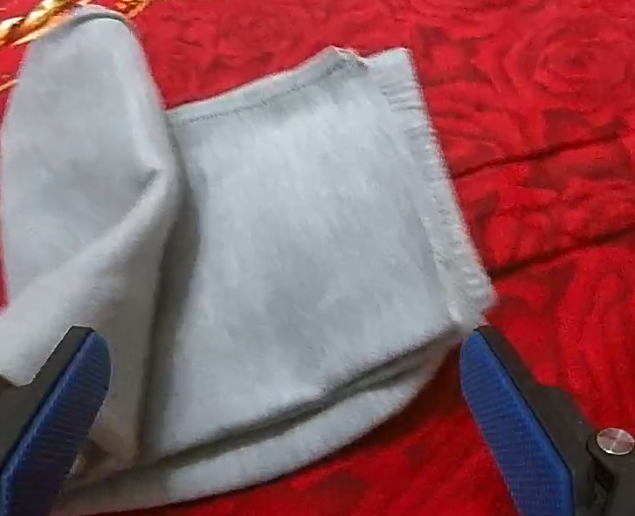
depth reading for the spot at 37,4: 20.2 inches
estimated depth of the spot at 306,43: 10.8 inches
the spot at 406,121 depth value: 7.4 inches
